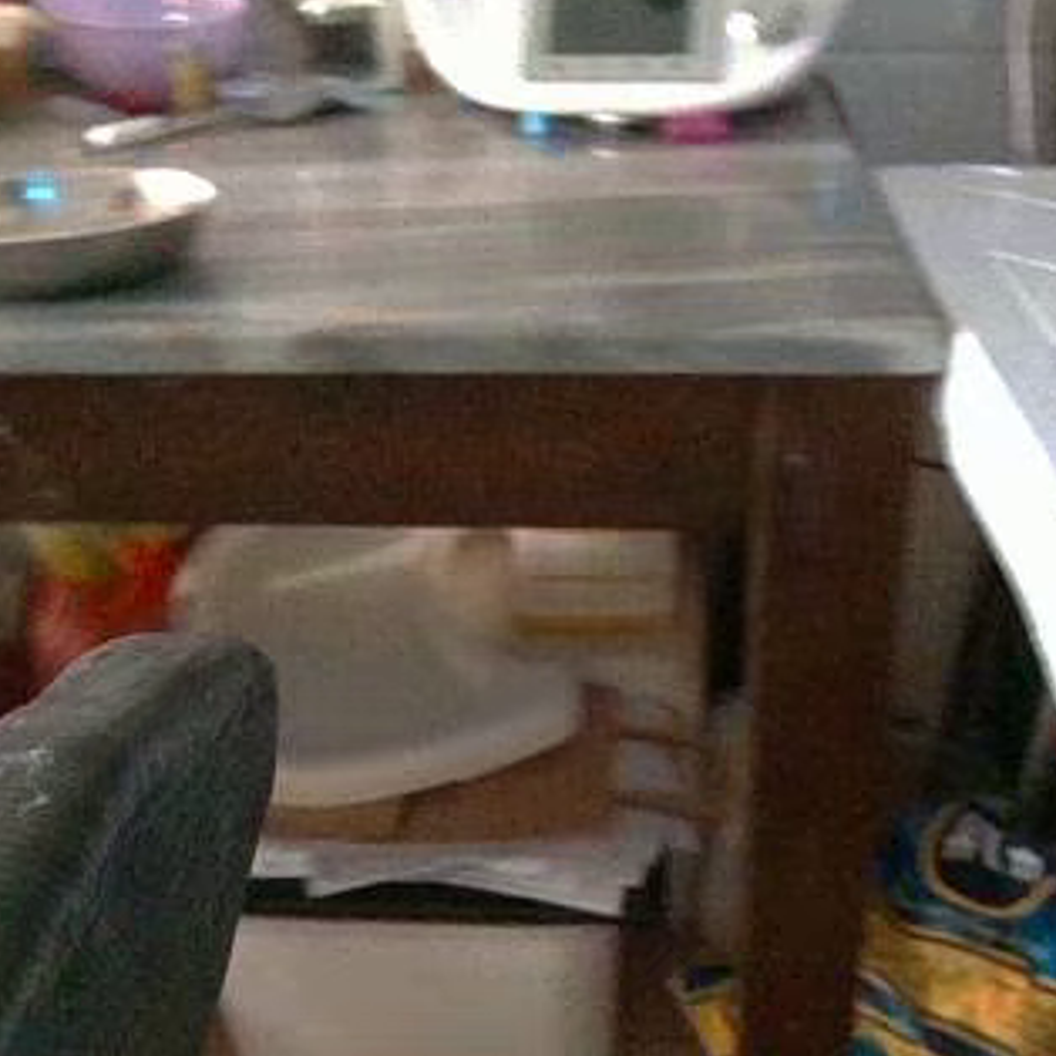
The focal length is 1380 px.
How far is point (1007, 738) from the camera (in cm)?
103.3
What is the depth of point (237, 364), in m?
0.525
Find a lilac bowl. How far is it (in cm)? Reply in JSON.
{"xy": [122, 31], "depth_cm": 92.0}
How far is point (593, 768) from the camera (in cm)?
101.2
